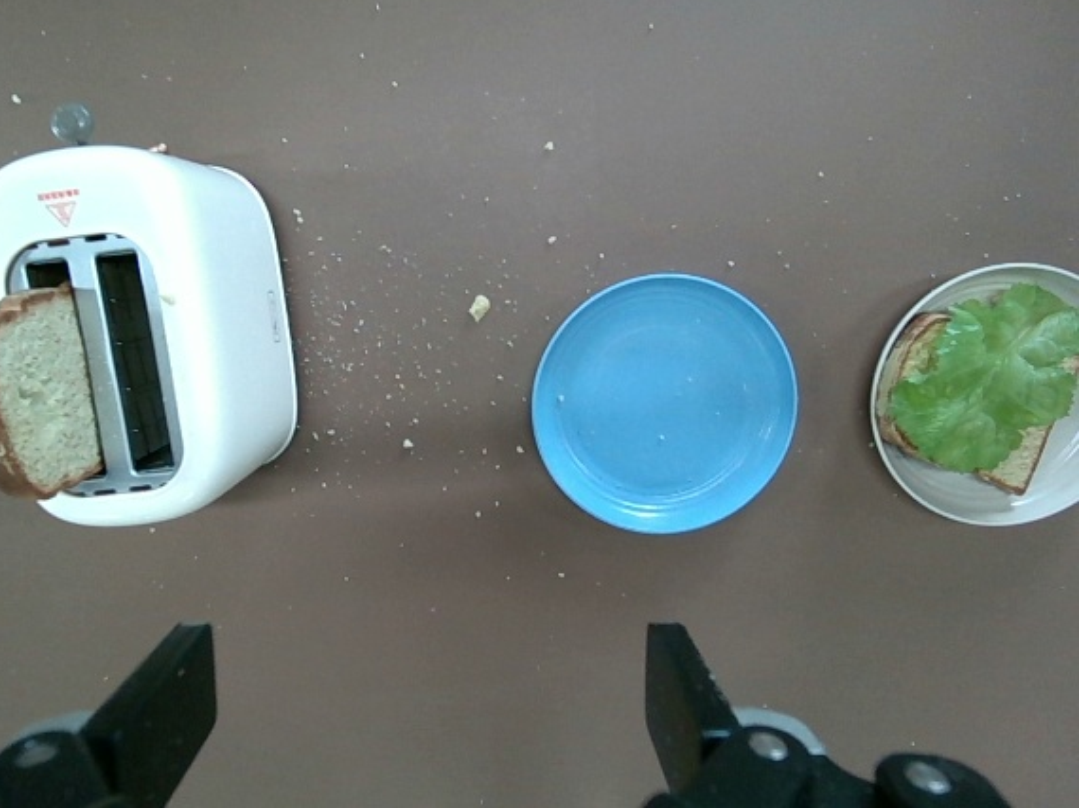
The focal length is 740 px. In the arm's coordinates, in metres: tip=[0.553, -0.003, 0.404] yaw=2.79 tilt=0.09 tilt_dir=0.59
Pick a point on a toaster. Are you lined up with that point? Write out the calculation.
Toaster: pixel (159, 241)
Spot straight below the gripper: (494, 356)
Error right in the image ≈ -0.179 m
Error up in the image ≈ 0.093 m
Image right, in the arm's axes = (cos(yaw), sin(yaw)) = (cos(2.79), sin(2.79)) = (-0.939, 0.344)
Image up, in the arm's axes = (-sin(yaw), cos(yaw)) = (-0.344, -0.939)
Move = error right * image right + error up * image up = -0.179 * (-0.939, 0.344) + 0.093 * (-0.344, -0.939) = (0.136, -0.149) m
New position = tip + move = (0.553, -0.003) + (0.136, -0.149) = (0.689, -0.152) m
Length of the move = sqrt(0.136^2 + (-0.149)^2) = 0.202 m
Lined up (within 0.02 m)? 0.202 >= 0.02, so no
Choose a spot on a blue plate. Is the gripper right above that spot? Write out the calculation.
Blue plate: pixel (665, 392)
Spot straight below the gripper: (494, 356)
Error right in the image ≈ 0.130 m
Error up in the image ≈ -0.030 m
Image right, in the arm's axes = (cos(yaw), sin(yaw)) = (cos(2.79), sin(2.79)) = (-0.939, 0.344)
Image up, in the arm's axes = (-sin(yaw), cos(yaw)) = (-0.344, -0.939)
Move = error right * image right + error up * image up = 0.130 * (-0.939, 0.344) + (-0.030) * (-0.344, -0.939) = (-0.112, 0.073) m
New position = tip + move = (0.553, -0.003) + (-0.112, 0.073) = (0.441, 0.070) m
Length of the move = sqrt((-0.112)^2 + 0.073^2) = 0.134 m
Lined up (within 0.02 m)? 0.134 >= 0.02, so no
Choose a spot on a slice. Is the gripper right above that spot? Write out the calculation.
Slice: pixel (25, 400)
Spot straight below the gripper: (494, 356)
Error right in the image ≈ -0.231 m
Error up in the image ≈ 0.014 m (measured parallel to the ground, though from here the point appears below the landing spot)
Image right, in the arm's axes = (cos(yaw), sin(yaw)) = (cos(2.79), sin(2.79)) = (-0.939, 0.344)
Image up, in the arm's axes = (-sin(yaw), cos(yaw)) = (-0.344, -0.939)
Move = error right * image right + error up * image up = -0.231 * (-0.939, 0.344) + 0.014 * (-0.344, -0.939) = (0.212, -0.093) m
New position = tip + move = (0.553, -0.003) + (0.212, -0.093) = (0.765, -0.096) m
Length of the move = sqrt(0.212^2 + (-0.093)^2) = 0.232 m
Lined up (within 0.02 m)? 0.232 >= 0.02, so no
